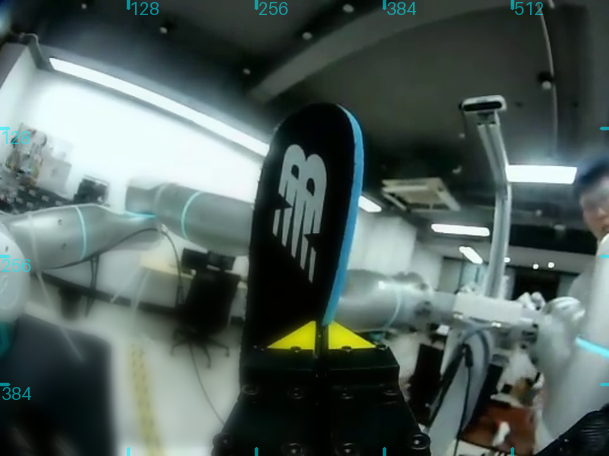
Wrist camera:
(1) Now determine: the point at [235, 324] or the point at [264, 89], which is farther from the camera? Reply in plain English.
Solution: The point at [235, 324] is further.
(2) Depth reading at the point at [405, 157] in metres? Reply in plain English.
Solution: The point at [405, 157] sits about 3.42 metres away.
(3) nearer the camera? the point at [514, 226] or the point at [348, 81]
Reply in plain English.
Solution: The point at [348, 81] is nearer.
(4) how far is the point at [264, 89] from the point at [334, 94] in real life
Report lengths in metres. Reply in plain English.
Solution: 0.85 metres or so.
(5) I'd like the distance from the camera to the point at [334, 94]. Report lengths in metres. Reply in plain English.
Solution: It's 2.68 metres away.
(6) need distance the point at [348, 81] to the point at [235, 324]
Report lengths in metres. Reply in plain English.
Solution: They're about 3.46 metres apart.
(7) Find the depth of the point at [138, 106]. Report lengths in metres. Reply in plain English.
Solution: Approximately 2.29 metres.
